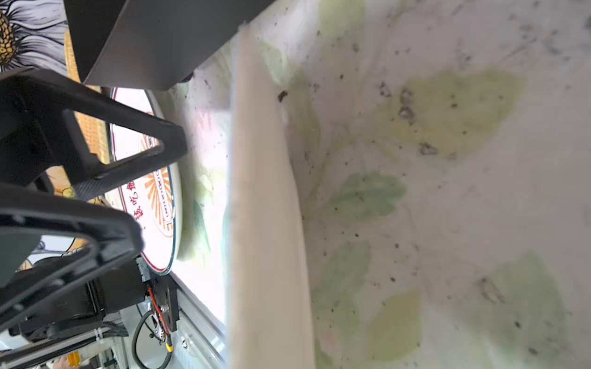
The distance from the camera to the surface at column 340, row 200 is 15.6cm.
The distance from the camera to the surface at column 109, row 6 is 22.4cm.
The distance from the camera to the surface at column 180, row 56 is 17.8cm.
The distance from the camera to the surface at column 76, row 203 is 10.1cm.
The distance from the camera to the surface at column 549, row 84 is 9.2cm.
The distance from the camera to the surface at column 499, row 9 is 9.9cm.
